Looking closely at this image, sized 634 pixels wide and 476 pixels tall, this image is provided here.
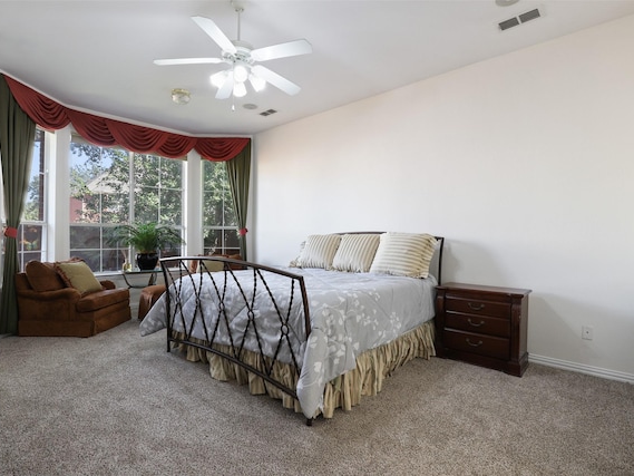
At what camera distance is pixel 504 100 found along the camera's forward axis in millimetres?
3136

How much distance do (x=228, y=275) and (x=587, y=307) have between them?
9.11 ft

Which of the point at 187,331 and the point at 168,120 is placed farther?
the point at 168,120

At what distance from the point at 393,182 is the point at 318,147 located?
1293mm

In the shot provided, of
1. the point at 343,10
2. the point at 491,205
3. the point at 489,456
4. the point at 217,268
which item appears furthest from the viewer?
the point at 217,268

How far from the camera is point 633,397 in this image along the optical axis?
2.31 m

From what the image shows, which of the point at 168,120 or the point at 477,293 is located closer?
the point at 477,293

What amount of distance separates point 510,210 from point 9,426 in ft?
12.4

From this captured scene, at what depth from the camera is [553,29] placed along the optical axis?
9.06 ft

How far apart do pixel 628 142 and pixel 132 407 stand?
380 centimetres

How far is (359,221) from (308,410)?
2678 mm

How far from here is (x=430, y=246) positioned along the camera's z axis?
128 inches

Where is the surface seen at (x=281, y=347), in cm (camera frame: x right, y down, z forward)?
(-21, 64, 203)

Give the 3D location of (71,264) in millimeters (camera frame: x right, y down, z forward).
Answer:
(-2726, 298, 3750)

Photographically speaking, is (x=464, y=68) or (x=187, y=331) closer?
(x=187, y=331)

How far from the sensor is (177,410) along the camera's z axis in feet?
6.56

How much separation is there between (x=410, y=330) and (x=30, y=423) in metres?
2.49

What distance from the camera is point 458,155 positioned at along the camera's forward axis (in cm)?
339

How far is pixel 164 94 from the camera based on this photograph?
3901mm

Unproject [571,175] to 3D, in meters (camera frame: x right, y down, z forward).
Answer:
(1.99, -0.49, 2.80)

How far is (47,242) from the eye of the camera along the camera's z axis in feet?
13.4

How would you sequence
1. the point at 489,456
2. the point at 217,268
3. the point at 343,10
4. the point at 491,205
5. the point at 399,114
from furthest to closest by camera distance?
the point at 217,268 → the point at 399,114 → the point at 491,205 → the point at 343,10 → the point at 489,456

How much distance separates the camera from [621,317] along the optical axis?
2.59 metres
